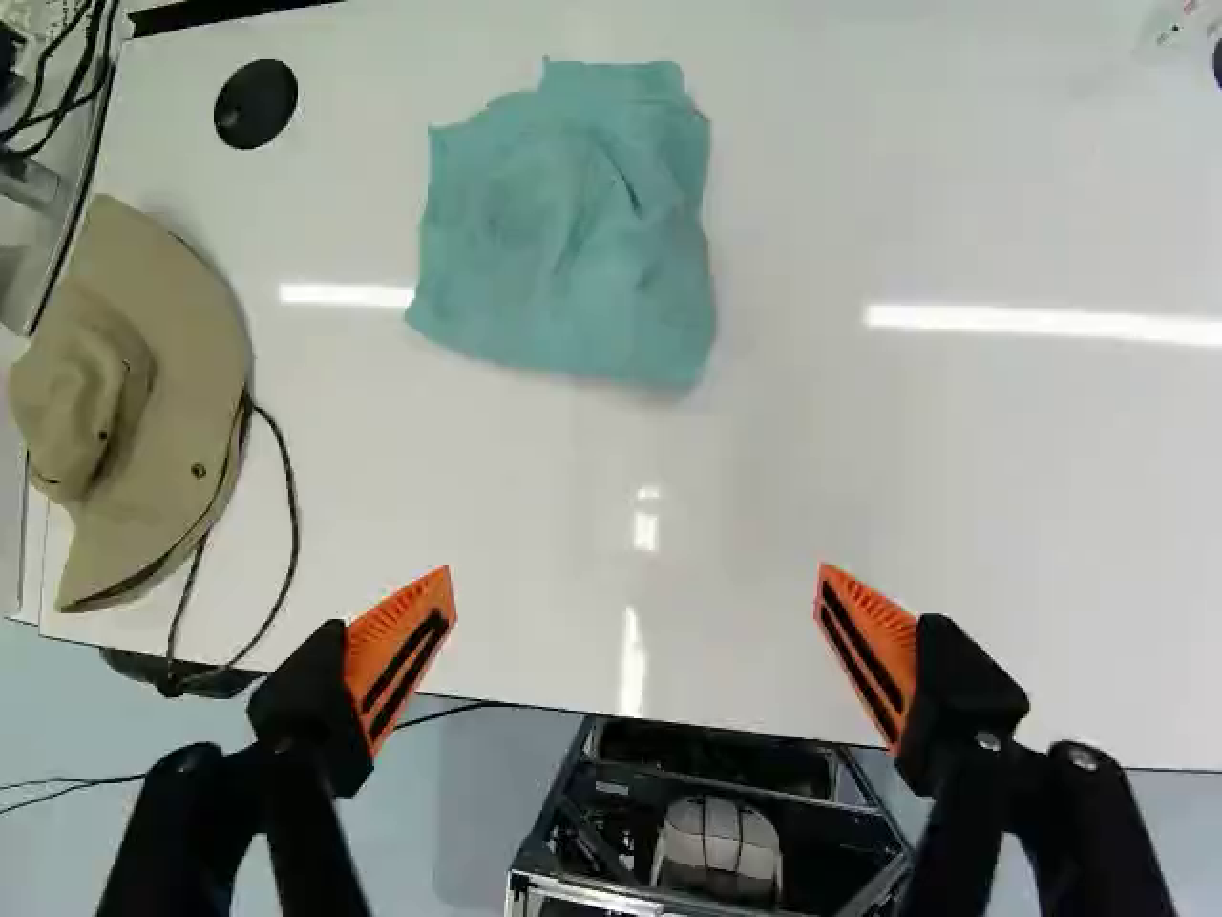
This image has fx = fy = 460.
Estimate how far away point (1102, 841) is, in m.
0.08
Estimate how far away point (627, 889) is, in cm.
54.2
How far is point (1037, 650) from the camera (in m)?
0.30
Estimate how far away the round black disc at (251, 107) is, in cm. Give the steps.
Physical span ≈ 8.7 cm
Edge pixels: (221, 138), (289, 70)
Apparent span = √((289 - 221)² + (138 - 70)²) = 96 px
Depth = focal length · physical span / apparent span = 460 · 8.7 / 96 = 41.7 cm
